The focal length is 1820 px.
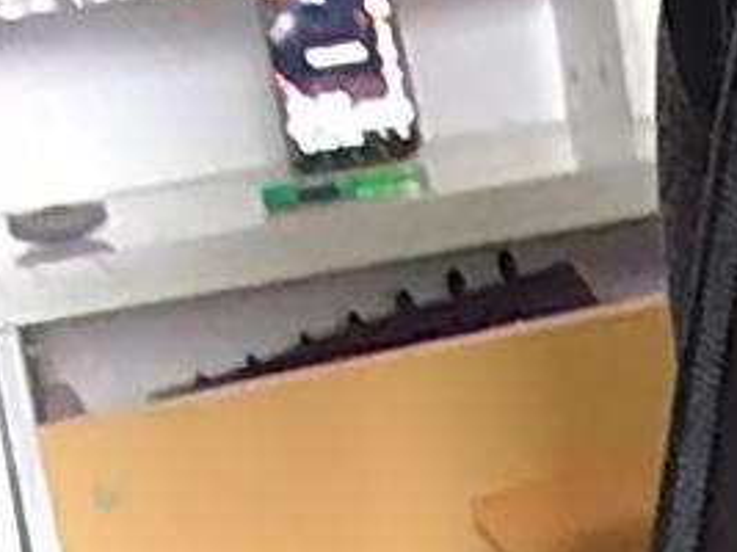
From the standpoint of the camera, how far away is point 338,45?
39.70 inches

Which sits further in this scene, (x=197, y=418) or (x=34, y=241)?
(x=34, y=241)

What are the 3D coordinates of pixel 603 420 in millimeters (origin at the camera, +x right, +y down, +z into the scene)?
(83, 51, 637)

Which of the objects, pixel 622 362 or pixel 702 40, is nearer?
pixel 702 40

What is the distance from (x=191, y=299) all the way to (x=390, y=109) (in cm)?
23.8

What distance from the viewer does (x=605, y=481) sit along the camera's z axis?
64.0 cm

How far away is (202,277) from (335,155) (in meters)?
0.204

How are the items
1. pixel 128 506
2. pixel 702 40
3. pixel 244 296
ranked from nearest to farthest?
pixel 702 40, pixel 128 506, pixel 244 296

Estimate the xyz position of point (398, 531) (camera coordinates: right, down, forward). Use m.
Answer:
(0.011, 0.088, 0.629)

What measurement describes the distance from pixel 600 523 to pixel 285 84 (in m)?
0.429

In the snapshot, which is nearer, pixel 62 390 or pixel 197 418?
pixel 197 418

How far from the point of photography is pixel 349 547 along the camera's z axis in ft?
2.051

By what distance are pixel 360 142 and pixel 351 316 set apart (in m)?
0.200

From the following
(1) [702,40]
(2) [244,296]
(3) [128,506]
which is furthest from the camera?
(2) [244,296]

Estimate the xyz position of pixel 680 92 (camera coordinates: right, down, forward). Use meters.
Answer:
(0.054, -0.032, 0.313)

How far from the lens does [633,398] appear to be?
0.639 m

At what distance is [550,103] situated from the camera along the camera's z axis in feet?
3.766

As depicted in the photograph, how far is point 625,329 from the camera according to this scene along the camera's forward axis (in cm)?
63.4

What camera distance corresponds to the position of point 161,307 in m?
0.805

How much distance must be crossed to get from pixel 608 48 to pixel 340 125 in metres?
0.187

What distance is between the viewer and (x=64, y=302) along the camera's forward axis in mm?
783

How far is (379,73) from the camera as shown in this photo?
1.009 meters

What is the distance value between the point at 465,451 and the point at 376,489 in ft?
0.110
